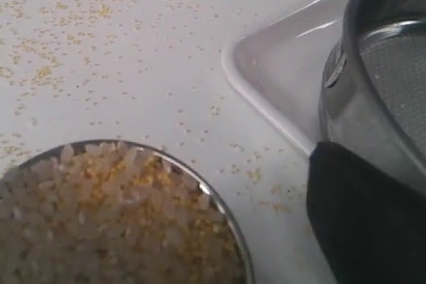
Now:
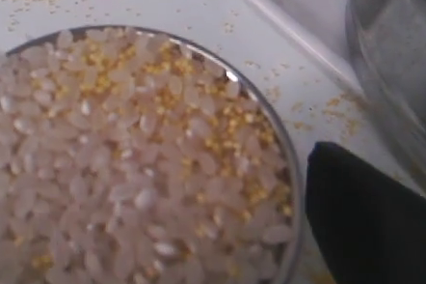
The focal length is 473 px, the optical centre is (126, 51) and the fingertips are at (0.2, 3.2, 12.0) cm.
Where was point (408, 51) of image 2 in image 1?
[366, 147]
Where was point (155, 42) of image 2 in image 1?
[142, 156]
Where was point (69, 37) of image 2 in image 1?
[71, 151]
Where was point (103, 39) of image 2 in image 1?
[99, 153]
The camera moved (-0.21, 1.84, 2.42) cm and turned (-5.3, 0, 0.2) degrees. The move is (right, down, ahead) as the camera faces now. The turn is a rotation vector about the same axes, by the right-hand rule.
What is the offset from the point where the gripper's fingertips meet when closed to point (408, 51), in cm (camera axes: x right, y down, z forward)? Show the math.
Match in image 1: (366, 147)
Lens distortion: small
Corrected for the turn = (366, 147) rotated by (5.3, 0, -0.2) degrees = (363, 101)
Disparity in y = 101 − 51 = 50 px
Pixels from centre = 101 − 51 = 50 px
Depth = (focal length × move down − pixels from centre × move ahead) ÷ disparity = (473 × 1.84 − 50 × 2.42) ÷ 50 = (870.32 − 121) ÷ 50 = 749.32 ÷ 50 = 15.0 cm
Right of the camera = (x − centre x) × depth ÷ focal length = (408 − 126) × 15.0 ÷ 473 = 8.9 cm
Down from the camera = (y − centre y) × depth ÷ focal length = (51 − 51) × 15.0 ÷ 473 = 0.0 cm
Offset = (right, down, depth) − fingertips = (8.9, 0.0, 15.0) − (0.2, 3.2, 12.0) = (8.7, -3.2, 3.0) cm
If I closed now, would that point be between the fingertips? no
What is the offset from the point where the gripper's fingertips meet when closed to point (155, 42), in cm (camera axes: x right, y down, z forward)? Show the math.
Match in image 1: (142, 156)
Lens distortion: small
Corrected for the turn = (142, 156) rotated by (5.3, 0, -0.2) degrees = (142, 111)
Disparity in y = 111 − 42 = 69 px
Pixels from centre = 111 − 51 = 60 px
Depth = (focal length × move down − pixels from centre × move ahead) ÷ disparity = (473 × 1.84 − 60 × 2.42) ÷ 69 = (870.32 − 145.2) ÷ 69 = 725.12 ÷ 69 = 10.5 cm
Right of the camera = (x − centre x) × depth ÷ focal length = (155 − 126) × 10.5 ÷ 473 = 0.6 cm
Down from the camera = (y − centre y) × depth ÷ focal length = (42 − 51) × 10.5 ÷ 473 = -0.2 cm
Offset = (right, down, depth) − fingertips = (0.6, -0.2, 10.5) − (0.2, 3.2, 12.0) = (0.4, -3.4, -1.5) cm
If I closed now, would that point be between the fingertips? no
